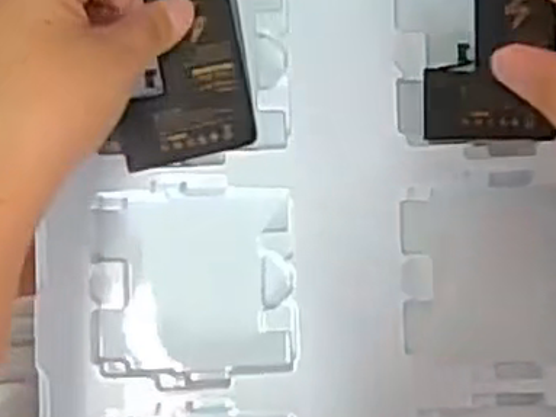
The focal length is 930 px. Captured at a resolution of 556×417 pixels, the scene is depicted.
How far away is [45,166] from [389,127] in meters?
0.160

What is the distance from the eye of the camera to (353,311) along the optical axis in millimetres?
416

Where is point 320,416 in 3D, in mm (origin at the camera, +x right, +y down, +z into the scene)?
(19, 93, 413)

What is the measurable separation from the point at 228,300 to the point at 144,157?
7.4cm

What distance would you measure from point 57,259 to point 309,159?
4.74 inches

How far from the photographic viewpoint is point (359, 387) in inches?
16.35

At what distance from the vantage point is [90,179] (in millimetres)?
412

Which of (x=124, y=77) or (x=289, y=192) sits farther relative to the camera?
(x=289, y=192)

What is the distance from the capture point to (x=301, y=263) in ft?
1.365

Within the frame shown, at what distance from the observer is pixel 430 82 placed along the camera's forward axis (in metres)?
0.425

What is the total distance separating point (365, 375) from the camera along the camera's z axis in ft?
1.364

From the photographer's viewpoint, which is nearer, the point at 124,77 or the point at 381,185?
the point at 124,77

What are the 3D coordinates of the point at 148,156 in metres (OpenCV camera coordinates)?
(-0.057, -0.023, 0.412)

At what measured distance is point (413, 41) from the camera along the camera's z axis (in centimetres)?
42.4

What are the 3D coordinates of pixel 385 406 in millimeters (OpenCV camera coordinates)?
(48, 89, 416)

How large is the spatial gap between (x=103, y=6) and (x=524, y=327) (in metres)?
0.233

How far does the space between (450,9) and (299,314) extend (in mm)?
153

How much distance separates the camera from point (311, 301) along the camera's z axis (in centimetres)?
41.5

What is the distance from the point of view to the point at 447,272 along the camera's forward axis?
0.422 meters

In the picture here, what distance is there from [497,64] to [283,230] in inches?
4.95

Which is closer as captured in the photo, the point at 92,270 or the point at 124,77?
the point at 124,77
